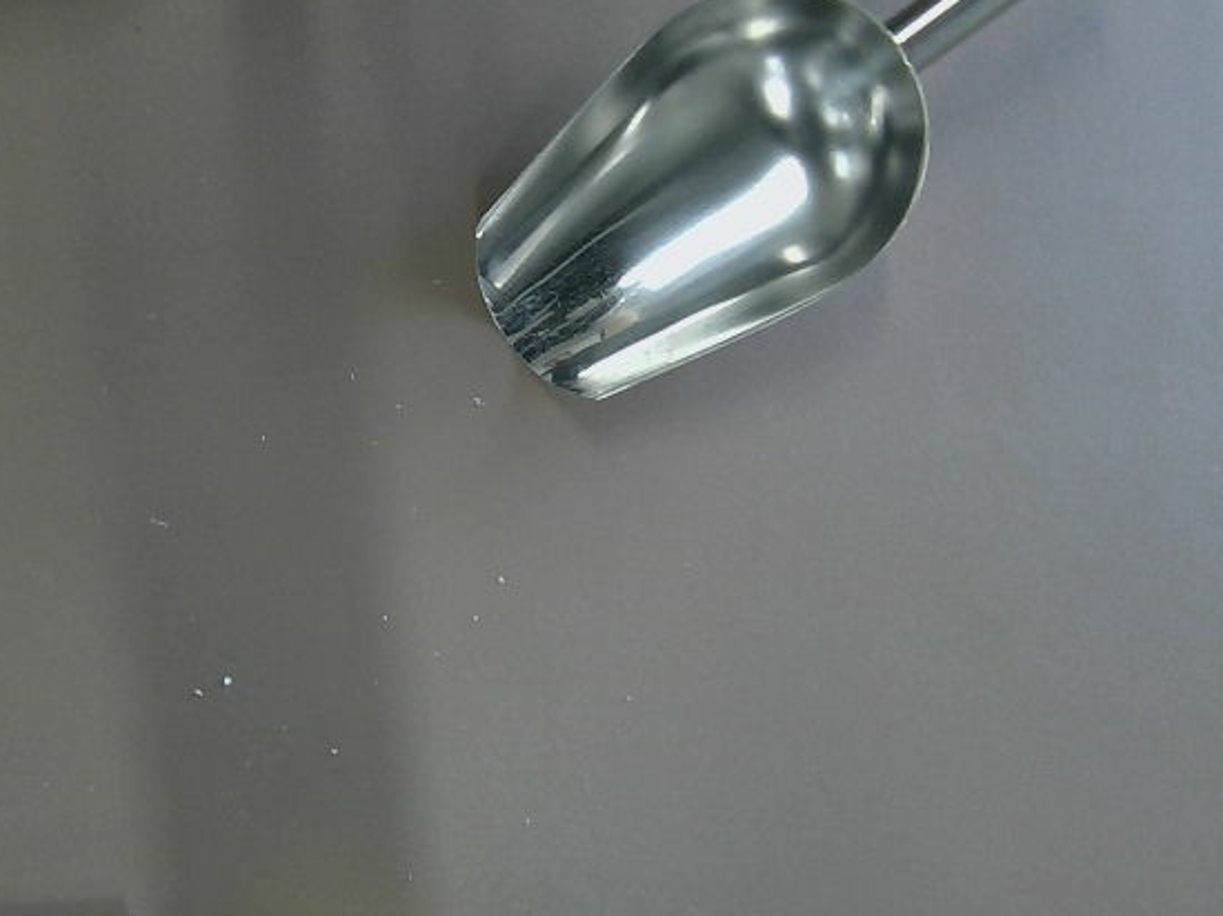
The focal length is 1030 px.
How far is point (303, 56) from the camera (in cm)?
34.9
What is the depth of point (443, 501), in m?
0.357
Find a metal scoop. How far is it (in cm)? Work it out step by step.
Location: (708, 187)
Opposite edges: (689, 6), (901, 219)
Size in the image = √((901 - 689)² + (219 - 6)²) = 301 px
Actual size ≈ 9.2 cm
Depth = focal length × actual size / size in the image = 1030 × 9.2 / 301 = 31.5 cm
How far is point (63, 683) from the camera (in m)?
0.361
